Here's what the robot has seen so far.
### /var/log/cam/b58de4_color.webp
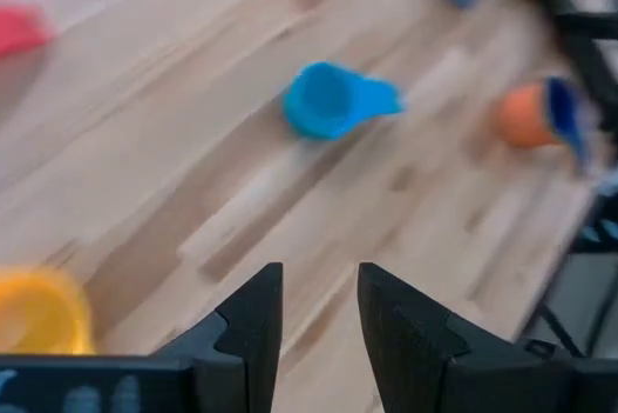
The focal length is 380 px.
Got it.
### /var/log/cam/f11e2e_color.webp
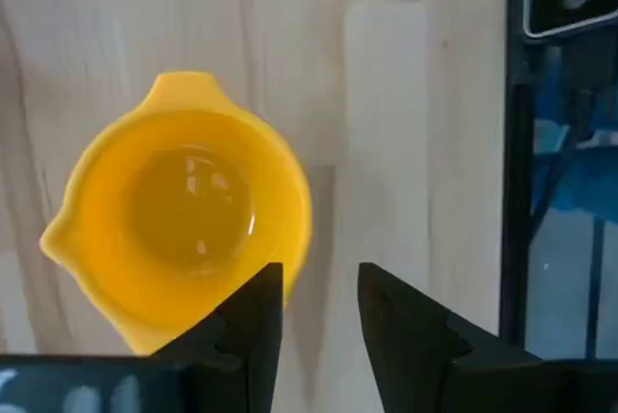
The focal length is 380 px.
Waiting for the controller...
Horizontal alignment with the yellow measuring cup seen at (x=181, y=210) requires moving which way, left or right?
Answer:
left
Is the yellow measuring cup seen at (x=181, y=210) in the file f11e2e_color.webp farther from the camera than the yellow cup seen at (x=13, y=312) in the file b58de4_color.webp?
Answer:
No.
